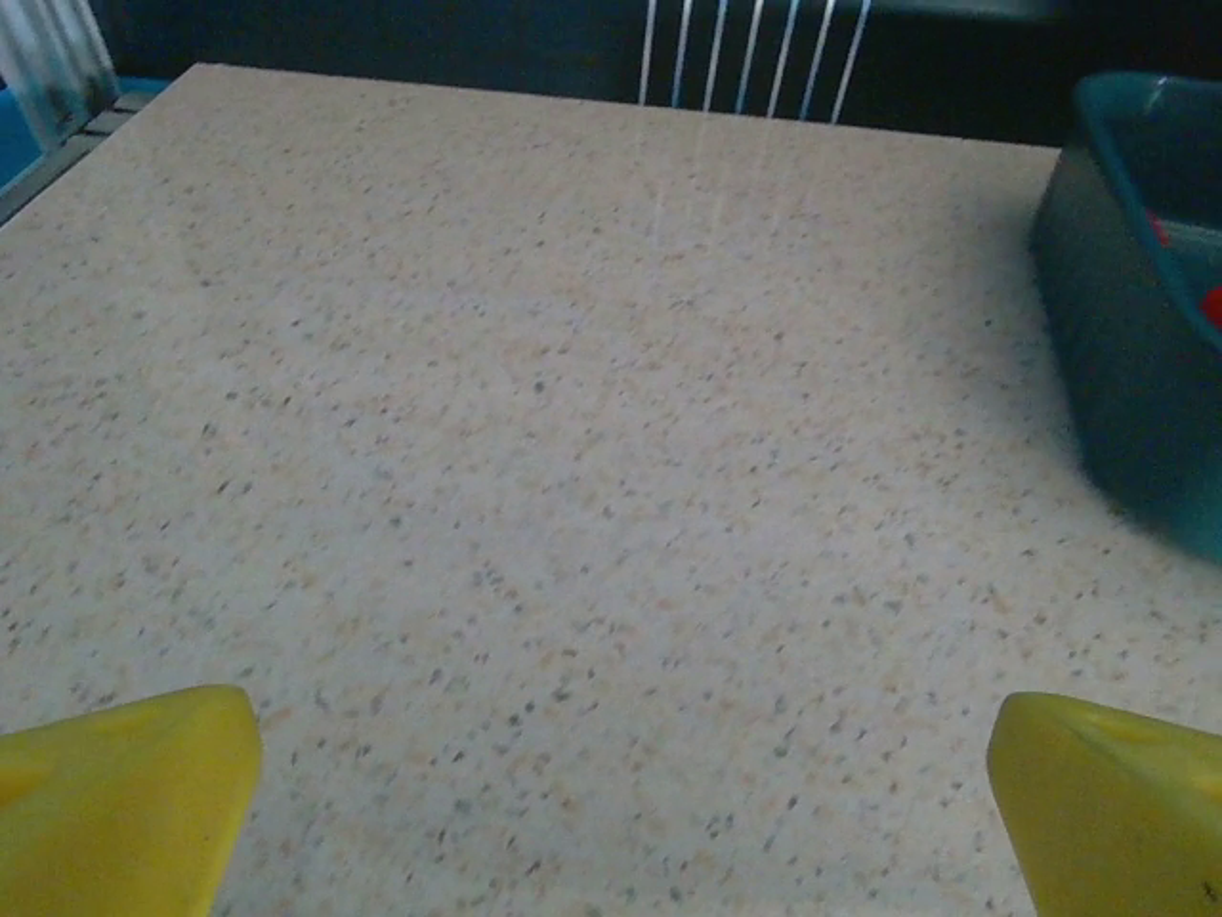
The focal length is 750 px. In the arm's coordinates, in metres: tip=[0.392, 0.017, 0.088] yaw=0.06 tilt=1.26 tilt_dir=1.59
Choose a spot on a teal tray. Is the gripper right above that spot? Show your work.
Teal tray: pixel (1127, 365)
Where the gripper would land: (584, 901)
Gap right in the image: about 0.158 m
Gap up in the image: about 0.138 m
Image right, in the arm's axes = (cos(yaw), sin(yaw)) = (cos(0.06), sin(0.06)) = (0.998, 0.060)
Image up, in the arm's axes = (-sin(yaw), cos(yaw)) = (-0.060, 0.998)
Move = gap right * image right + gap up * image up = 0.158 * (0.998, 0.060) + 0.138 * (-0.060, 0.998) = (0.149, 0.147) m
New position = tip + move = (0.392, 0.017) + (0.149, 0.147) = (0.541, 0.164) m
Distance to move = sqrt(0.149^2 + 0.147^2) = 0.209 m
Lined up (within 0.02 m)? 0.209 >= 0.02, so no
